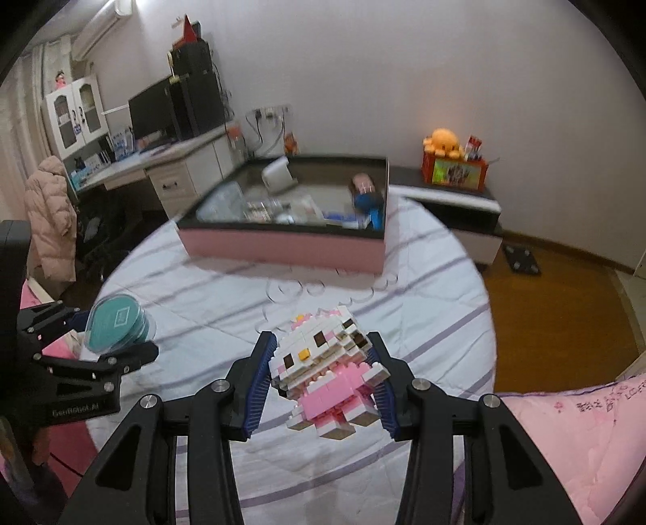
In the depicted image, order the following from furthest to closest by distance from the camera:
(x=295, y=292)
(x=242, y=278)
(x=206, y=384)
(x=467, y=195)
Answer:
(x=467, y=195) > (x=242, y=278) > (x=295, y=292) > (x=206, y=384)

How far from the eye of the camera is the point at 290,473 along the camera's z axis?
0.138 m

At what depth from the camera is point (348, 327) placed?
9.0cm

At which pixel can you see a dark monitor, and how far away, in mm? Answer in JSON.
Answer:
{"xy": [151, 108], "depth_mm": 1079}

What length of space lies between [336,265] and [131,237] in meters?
2.390

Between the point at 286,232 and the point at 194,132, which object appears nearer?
the point at 286,232

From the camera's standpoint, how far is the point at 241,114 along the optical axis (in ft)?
4.036

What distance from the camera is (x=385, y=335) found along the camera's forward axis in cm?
21.6

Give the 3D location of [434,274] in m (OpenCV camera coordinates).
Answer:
(0.132, -0.003, 0.262)

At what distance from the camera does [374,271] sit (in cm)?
27.1

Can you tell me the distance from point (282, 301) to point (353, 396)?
0.633 ft

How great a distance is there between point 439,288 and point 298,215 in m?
0.183

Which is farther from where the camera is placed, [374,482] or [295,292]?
[295,292]

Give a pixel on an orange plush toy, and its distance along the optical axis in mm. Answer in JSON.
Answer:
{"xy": [442, 141], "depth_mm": 933}

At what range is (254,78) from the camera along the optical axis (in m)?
1.047

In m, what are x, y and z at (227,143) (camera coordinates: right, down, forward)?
(-0.529, -0.777, 1.237)

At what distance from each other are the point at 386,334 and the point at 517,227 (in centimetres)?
170.4

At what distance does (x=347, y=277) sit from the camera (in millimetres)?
274

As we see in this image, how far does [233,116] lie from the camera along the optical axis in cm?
124.1
